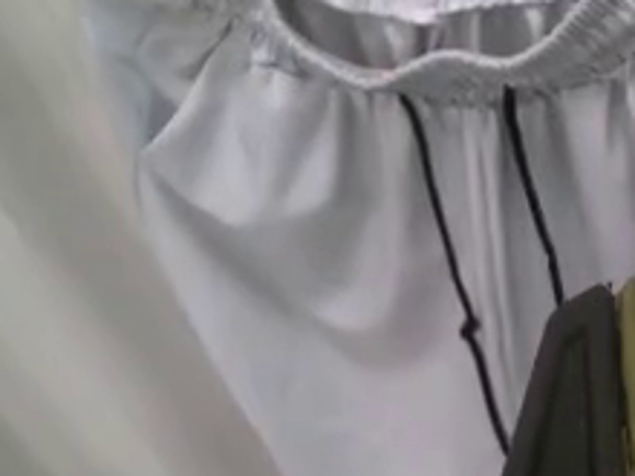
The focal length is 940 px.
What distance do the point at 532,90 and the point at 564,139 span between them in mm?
25

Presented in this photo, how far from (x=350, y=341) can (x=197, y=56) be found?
0.641ft

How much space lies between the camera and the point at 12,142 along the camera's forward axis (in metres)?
1.028

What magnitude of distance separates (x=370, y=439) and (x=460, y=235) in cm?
24.2

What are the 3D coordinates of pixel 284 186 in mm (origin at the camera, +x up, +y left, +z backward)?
(25, 14, -506)

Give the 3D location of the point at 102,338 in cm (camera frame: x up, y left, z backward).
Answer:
(-12.0, 23.6, -114.5)

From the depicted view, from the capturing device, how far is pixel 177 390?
1194 mm

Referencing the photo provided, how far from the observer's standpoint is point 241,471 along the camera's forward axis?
4.165ft

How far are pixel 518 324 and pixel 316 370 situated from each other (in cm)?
20.1

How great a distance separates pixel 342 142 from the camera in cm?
47.3

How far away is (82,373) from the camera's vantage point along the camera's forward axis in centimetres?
115.7

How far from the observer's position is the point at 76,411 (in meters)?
1.181

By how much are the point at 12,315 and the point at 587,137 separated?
34.07 inches

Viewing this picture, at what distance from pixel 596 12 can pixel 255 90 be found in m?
0.193

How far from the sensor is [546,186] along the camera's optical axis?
399 millimetres

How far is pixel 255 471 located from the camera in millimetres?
1274

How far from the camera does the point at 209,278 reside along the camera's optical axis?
611 mm

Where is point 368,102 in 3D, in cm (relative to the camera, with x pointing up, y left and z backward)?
(6.1, -2.5, -44.2)
